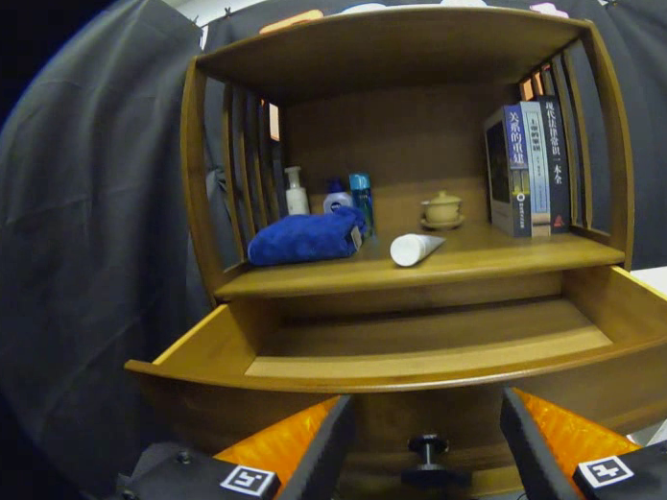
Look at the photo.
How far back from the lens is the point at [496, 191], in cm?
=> 51.8
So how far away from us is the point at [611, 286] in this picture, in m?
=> 0.270
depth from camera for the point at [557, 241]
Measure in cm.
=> 37.4
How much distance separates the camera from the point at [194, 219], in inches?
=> 15.4
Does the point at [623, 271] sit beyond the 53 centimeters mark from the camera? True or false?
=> False.
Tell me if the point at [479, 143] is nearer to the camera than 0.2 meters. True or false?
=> False.
